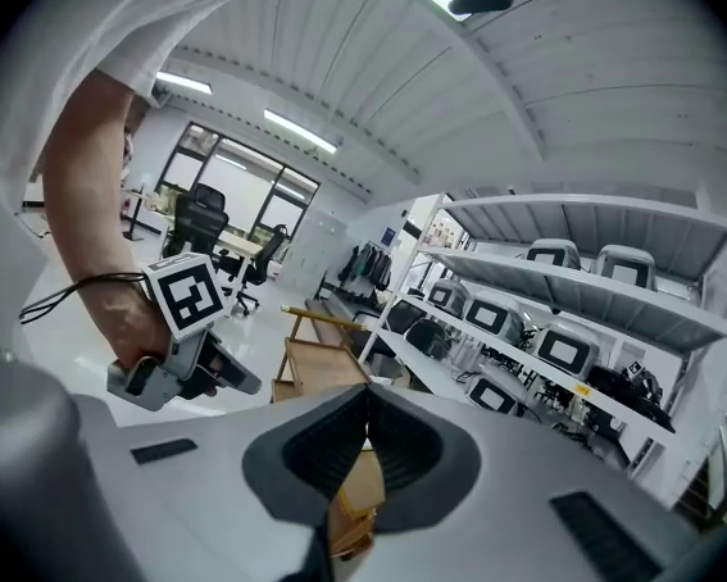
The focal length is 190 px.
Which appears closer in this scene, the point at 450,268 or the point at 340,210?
the point at 450,268

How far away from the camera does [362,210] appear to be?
14.537 ft

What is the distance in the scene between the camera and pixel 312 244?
389.1cm

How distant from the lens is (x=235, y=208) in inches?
142.70

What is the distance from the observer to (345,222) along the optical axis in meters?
4.35

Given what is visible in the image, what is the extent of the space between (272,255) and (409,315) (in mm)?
1716

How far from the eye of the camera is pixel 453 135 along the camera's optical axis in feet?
5.49

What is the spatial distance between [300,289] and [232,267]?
6.999 ft

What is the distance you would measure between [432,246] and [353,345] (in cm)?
151.7

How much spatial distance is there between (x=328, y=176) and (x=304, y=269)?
6.954 ft

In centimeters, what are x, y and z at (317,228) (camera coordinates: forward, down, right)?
(384.4, -128.1, -95.5)

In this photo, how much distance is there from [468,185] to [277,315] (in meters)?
2.96

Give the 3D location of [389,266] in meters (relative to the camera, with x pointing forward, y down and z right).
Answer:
(4.611, -0.602, 0.616)

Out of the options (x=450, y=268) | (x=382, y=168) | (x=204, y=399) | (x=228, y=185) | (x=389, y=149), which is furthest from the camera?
(x=228, y=185)

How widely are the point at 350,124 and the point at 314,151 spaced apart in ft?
5.01

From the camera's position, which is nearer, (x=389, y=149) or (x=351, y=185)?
(x=389, y=149)

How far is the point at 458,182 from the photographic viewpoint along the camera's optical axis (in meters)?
2.13

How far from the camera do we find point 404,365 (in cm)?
131.2

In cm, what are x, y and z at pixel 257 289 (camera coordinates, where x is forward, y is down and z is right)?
(310.4, -3.2, -182.6)

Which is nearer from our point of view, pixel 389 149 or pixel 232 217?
pixel 389 149

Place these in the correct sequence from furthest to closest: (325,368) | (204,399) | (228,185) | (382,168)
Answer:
1. (228,185)
2. (382,168)
3. (204,399)
4. (325,368)

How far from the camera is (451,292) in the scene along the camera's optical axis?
134.9 cm

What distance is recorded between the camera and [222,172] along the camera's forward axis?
3311 millimetres
